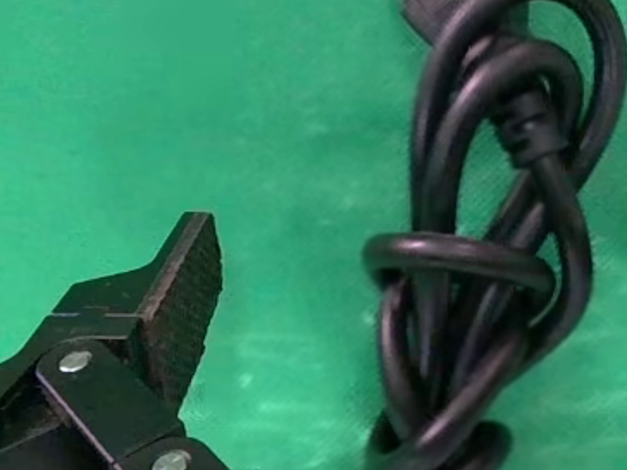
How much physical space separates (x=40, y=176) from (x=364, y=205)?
77 millimetres

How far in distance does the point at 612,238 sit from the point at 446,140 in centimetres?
5.5

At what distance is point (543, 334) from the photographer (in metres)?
0.146

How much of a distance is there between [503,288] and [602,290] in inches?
1.63

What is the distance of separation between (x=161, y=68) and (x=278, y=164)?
0.035m

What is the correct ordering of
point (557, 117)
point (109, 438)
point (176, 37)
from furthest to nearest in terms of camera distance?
point (176, 37)
point (557, 117)
point (109, 438)

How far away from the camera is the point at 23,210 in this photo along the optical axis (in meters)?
0.190

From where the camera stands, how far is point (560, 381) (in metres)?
0.175

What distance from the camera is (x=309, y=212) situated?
17.7cm

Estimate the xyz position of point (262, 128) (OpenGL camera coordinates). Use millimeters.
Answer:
(-11, 25, -175)

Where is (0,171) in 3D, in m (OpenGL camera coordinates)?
(-0.073, 0.015, -0.189)

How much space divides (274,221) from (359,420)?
0.176ft

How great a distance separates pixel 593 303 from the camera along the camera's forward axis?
170 millimetres

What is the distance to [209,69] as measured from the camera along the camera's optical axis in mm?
174

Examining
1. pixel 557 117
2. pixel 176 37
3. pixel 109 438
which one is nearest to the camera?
pixel 109 438

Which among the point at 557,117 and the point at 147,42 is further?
the point at 147,42

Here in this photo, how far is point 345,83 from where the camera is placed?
169 mm

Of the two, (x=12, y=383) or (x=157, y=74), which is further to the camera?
(x=157, y=74)

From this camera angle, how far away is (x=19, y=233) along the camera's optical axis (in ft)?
0.628

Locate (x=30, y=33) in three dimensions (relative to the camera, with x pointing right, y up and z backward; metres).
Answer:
(-0.064, 0.047, -0.180)

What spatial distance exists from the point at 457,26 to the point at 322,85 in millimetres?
43

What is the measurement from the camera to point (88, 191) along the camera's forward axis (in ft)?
0.610

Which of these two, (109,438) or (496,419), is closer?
(109,438)
